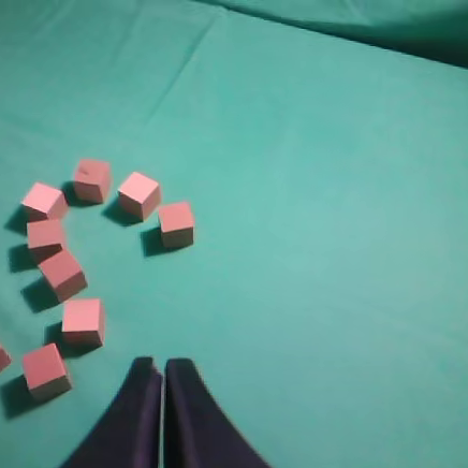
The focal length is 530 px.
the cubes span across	3.3 cm.
